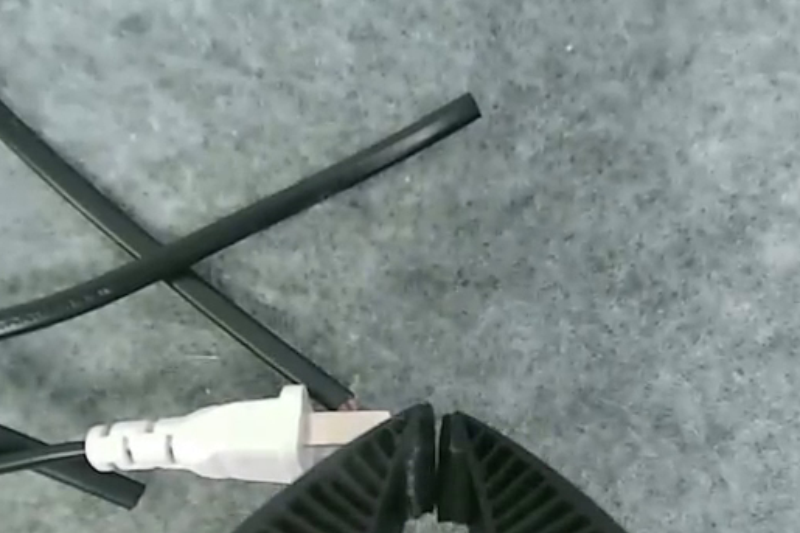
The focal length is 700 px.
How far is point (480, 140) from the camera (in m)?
0.14
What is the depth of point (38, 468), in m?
0.13
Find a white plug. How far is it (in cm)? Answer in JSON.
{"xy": [227, 442], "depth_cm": 12.1}
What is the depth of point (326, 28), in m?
0.14
